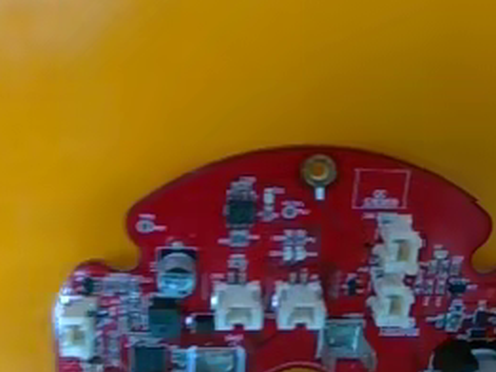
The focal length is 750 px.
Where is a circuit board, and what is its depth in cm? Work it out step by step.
Location: (365, 274)
Edges: (58, 353), (495, 335)
Size in the image = sqrt((495 - 58)**2 + (353 - 335)**2) = 437 px
Actual size ~ 8.2 cm
Distance = focal length * actual size / size in the image = 750 * 8.2 / 437 = 14.1 cm
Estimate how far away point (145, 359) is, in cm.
13.8
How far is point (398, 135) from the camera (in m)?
0.143
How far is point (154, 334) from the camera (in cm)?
13.4
